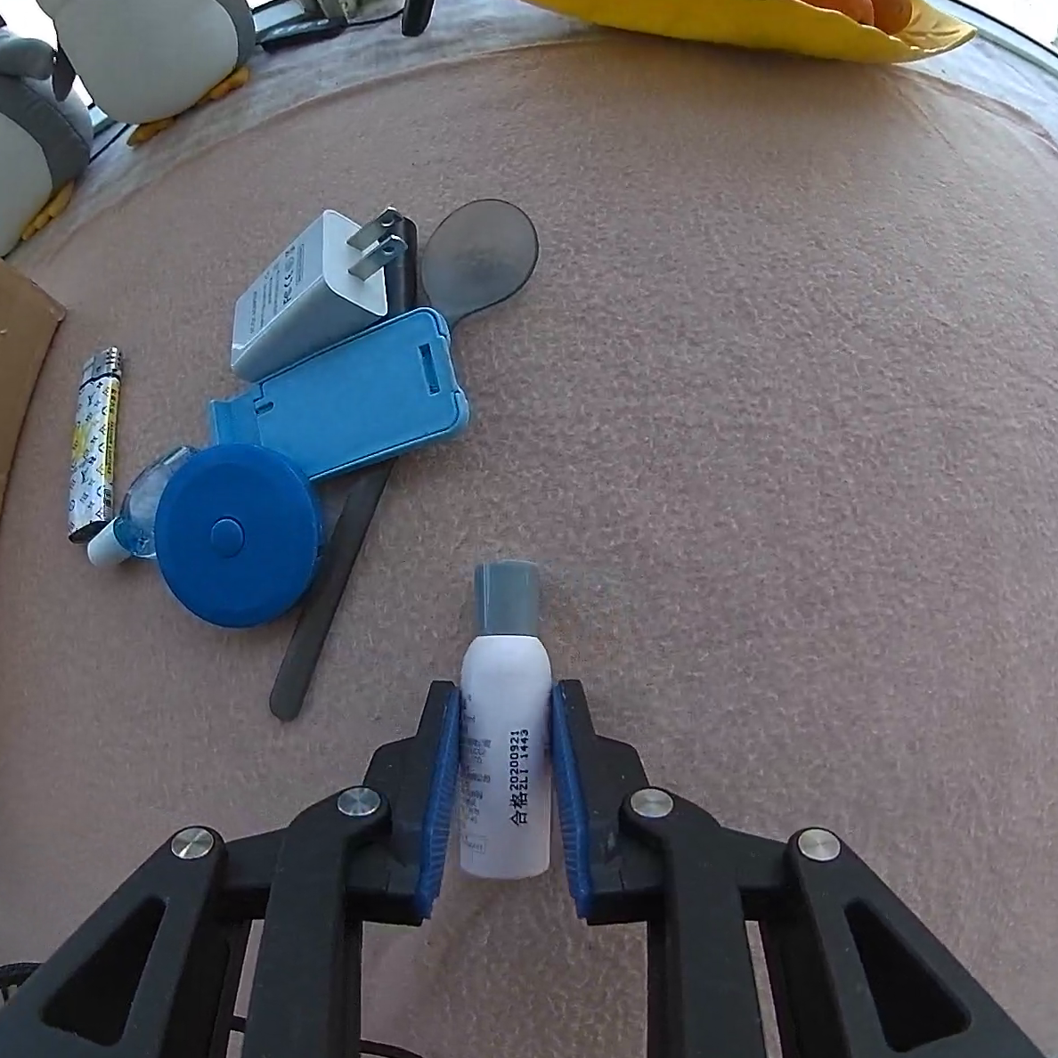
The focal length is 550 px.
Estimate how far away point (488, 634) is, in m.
0.121
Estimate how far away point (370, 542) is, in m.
0.144
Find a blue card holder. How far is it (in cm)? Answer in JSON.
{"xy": [375, 396], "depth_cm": 13.6}
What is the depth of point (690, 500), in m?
0.132
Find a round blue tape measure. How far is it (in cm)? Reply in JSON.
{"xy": [236, 517], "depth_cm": 13.0}
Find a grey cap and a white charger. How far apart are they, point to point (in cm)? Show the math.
Grey cap: pixel (508, 585), depth ≈ 12.3 cm
White charger: pixel (325, 288), depth ≈ 12.1 cm
Offset across the image ≈ 8.7 cm
Depth offset = 12.3 − 12.1 = 0.2 cm
Straight-line distance = √(offset across the image² + depth offset²) = √(8.7² + 0.2²) = 8.7 cm
